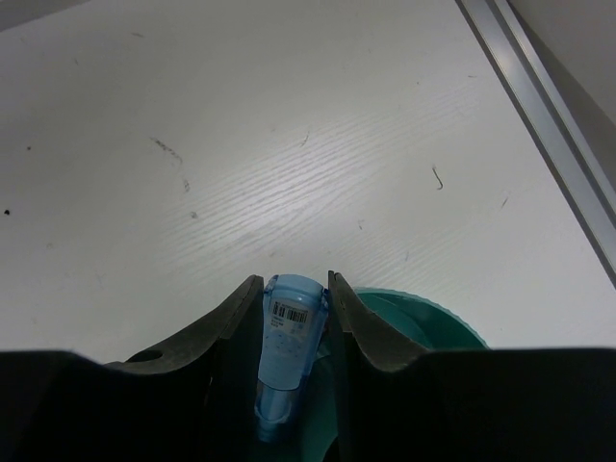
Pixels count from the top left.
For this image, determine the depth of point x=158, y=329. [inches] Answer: ~9.7 in
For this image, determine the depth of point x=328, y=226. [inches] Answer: ~10.7 in
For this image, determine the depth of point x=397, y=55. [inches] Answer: ~11.7 in
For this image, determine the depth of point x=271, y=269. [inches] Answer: ~10.3 in
